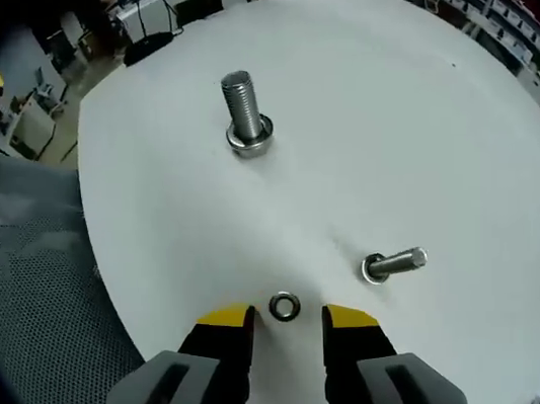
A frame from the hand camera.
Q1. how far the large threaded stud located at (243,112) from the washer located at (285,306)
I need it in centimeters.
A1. My estimate is 12.9 cm.

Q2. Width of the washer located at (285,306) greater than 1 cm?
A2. yes

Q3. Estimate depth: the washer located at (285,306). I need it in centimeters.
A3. I'd say 12.8 cm.

